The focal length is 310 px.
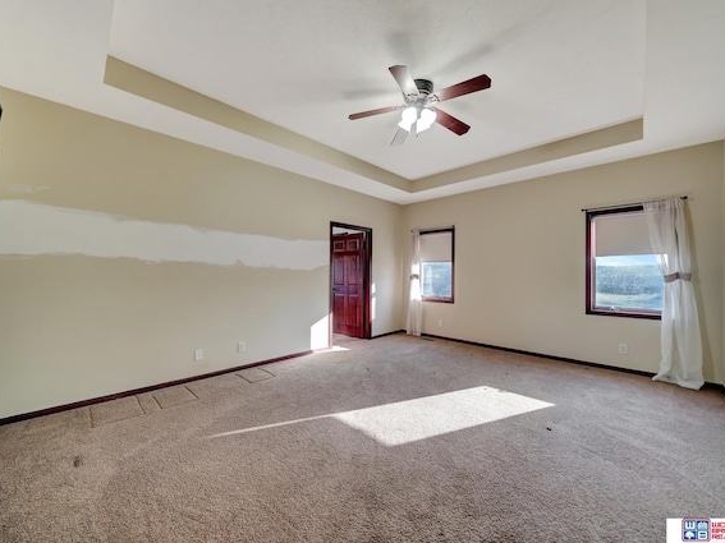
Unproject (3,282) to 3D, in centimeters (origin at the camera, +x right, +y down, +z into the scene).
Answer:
(-290, 9, 238)

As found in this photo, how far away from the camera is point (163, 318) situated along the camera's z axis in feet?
10.6

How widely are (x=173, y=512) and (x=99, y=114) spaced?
11.1ft

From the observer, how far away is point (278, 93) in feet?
9.58

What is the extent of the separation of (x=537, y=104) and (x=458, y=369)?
3109mm

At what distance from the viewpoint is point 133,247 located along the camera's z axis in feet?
9.99

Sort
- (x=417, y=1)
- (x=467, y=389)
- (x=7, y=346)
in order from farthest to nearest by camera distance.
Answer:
(x=467, y=389) > (x=7, y=346) > (x=417, y=1)

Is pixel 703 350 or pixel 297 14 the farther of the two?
pixel 703 350

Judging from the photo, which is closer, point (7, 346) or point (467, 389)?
point (7, 346)

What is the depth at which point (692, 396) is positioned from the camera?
3253 mm

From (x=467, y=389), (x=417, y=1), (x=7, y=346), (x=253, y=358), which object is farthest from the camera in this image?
(x=253, y=358)

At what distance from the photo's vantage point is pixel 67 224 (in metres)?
2.68

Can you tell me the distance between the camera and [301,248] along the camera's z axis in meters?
4.61

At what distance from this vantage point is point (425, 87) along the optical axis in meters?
2.70

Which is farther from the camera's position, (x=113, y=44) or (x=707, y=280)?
(x=707, y=280)

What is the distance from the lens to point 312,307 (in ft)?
15.7

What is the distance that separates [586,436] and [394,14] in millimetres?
3330

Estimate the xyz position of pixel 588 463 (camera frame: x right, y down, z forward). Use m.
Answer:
(1.49, 1.27, 2.11)

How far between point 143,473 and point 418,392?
7.90ft

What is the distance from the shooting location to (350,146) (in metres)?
4.13

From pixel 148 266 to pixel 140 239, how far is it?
0.28 metres

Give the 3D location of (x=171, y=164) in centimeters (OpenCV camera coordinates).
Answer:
(-209, -117, 331)

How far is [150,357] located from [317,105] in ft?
10.2
